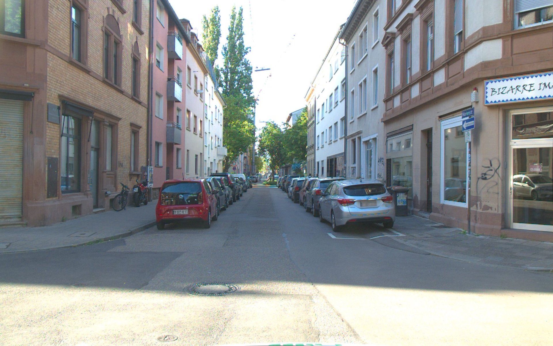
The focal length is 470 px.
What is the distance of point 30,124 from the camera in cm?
1263

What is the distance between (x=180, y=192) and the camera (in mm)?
13968

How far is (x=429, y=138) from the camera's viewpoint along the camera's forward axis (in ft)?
56.4

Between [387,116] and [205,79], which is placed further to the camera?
[205,79]

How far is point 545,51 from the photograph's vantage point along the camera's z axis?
36.5 feet

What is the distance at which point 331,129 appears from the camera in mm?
41799

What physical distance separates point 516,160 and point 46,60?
14.0 metres

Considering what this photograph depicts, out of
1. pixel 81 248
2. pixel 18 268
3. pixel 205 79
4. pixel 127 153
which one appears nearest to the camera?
pixel 18 268

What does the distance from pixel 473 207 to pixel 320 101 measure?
37.5 m

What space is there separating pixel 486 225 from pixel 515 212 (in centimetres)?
86

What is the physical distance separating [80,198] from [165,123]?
13683 mm

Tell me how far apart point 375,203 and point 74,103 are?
32.2 ft

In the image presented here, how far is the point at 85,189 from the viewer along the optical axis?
636 inches

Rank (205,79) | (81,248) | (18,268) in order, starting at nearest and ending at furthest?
(18,268) < (81,248) < (205,79)

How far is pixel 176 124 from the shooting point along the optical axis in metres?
32.0

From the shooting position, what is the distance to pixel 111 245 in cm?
1063

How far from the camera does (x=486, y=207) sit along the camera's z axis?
40.0 feet

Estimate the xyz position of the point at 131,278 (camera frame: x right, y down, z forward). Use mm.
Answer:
(-2240, 1544, 6972)

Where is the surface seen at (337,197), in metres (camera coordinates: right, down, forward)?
(1.68, 0.77, 13.93)

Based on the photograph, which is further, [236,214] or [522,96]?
[236,214]

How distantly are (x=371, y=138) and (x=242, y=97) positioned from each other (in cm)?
5536

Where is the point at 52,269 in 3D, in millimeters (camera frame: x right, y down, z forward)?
(-3733, 1542, 7589)

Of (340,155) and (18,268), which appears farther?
(340,155)
